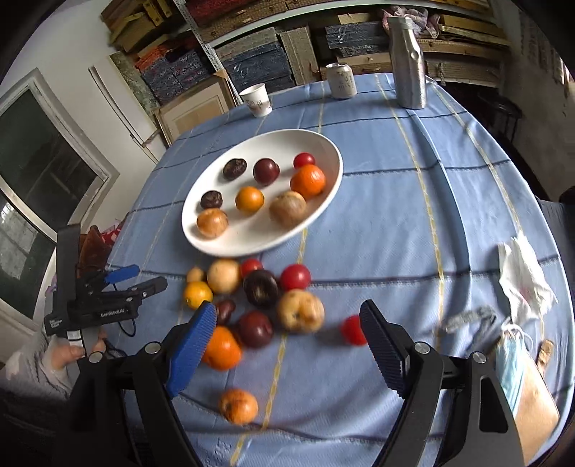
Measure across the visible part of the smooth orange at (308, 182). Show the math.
Physical span: about 3.8 cm
Edges: (297, 171), (320, 193)
Apparent span = sqrt((320 - 297)^2 + (193 - 171)^2) = 32 px
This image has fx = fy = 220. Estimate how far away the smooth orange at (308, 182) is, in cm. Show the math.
Distance = focal length * physical span / apparent span = 220 * 3.8 / 32 = 26.1 cm
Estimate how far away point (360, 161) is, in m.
0.308
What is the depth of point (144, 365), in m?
0.060
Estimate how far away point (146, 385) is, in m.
0.051
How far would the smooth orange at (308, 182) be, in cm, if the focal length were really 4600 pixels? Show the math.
Distance = focal length * physical span / apparent span = 4600 * 3.8 / 32 = 546.2 cm
